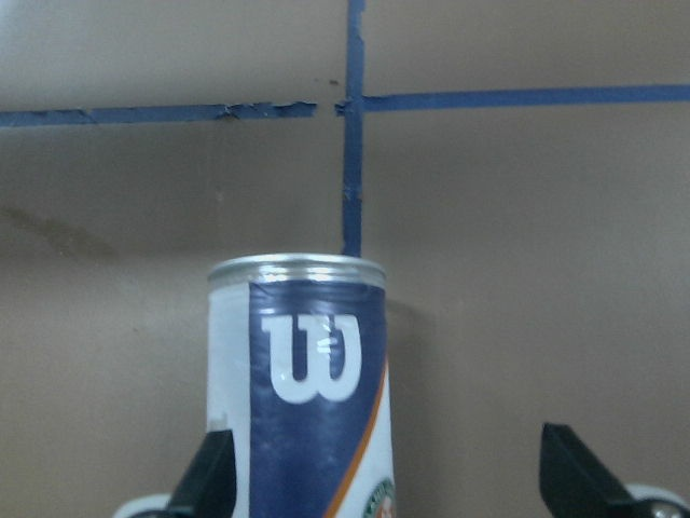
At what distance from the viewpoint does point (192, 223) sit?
0.274 m

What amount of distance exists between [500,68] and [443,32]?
0.129 feet

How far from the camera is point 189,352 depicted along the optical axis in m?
0.258

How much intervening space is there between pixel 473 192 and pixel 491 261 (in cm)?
3.8

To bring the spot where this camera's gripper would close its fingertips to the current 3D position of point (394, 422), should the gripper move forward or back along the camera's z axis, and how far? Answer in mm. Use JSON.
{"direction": "forward", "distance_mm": 81}

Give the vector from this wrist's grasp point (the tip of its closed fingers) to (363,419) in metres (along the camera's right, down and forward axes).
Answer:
(-0.006, -0.002, 0.015)

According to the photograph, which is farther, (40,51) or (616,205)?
(40,51)

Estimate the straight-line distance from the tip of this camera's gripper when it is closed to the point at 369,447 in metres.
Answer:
0.017

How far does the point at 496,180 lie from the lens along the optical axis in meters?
0.264

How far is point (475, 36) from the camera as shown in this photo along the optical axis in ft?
0.936

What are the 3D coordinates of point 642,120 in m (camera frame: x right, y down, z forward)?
(0.156, -0.074, 0.265)

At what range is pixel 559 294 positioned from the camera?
0.814ft

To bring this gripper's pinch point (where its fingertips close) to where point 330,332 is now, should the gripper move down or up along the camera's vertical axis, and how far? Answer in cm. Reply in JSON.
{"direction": "up", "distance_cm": 3.2}

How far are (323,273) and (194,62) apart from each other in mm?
189

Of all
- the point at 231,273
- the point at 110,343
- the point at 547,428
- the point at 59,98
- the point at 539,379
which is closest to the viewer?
the point at 547,428

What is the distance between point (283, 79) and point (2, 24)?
7.53 inches

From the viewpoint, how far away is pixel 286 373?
17.3 cm

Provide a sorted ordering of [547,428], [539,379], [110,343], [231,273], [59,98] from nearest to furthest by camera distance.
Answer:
[547,428], [231,273], [539,379], [110,343], [59,98]

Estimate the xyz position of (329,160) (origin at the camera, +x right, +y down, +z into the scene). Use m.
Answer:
(-0.010, -0.054, 0.276)

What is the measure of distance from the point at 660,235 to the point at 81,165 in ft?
1.034

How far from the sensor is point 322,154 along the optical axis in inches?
10.89

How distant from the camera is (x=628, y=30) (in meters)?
0.278

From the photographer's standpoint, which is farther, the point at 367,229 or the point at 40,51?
the point at 40,51

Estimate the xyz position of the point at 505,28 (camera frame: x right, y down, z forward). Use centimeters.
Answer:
(9.0, -13.1, 28.5)

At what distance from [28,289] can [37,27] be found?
17.0cm

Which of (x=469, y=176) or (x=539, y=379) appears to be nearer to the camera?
(x=539, y=379)

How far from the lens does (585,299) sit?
247 mm
